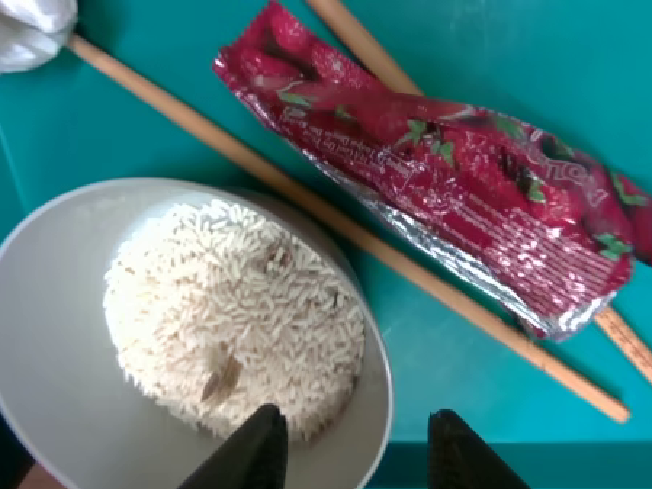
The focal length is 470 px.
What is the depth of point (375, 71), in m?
0.136
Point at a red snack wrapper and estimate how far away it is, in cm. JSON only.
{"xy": [533, 222], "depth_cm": 12.7}
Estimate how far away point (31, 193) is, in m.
0.167
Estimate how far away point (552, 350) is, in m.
0.168
